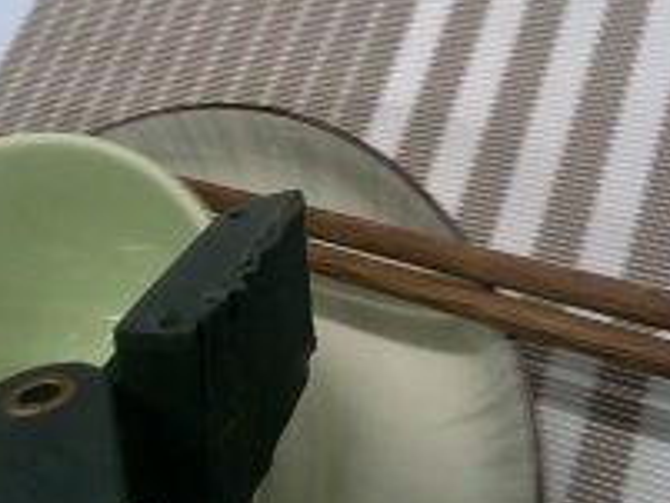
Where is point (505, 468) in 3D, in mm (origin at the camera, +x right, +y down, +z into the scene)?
(33, 42, 141)

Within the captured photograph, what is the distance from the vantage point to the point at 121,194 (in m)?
0.149

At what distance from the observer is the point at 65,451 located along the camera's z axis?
0.067 metres

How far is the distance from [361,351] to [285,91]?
8.8cm

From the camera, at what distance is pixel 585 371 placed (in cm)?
16.2

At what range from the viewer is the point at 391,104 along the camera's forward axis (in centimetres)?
20.6

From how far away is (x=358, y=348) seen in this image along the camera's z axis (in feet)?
0.591

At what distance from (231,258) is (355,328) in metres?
0.097

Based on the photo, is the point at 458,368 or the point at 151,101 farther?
the point at 151,101

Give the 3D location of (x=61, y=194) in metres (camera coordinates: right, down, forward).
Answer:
(-0.054, -0.012, 0.158)

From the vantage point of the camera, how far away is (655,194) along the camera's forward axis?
166 millimetres

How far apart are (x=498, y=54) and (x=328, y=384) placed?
100 millimetres

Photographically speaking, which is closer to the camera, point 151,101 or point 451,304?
point 451,304

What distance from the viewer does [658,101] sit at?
0.566 feet

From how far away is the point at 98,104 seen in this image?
0.255 metres

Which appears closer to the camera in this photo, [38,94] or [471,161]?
[471,161]

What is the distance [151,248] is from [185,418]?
0.303ft

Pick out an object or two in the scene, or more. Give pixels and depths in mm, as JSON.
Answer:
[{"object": "white saucer", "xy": [421, 434], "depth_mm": 165}]
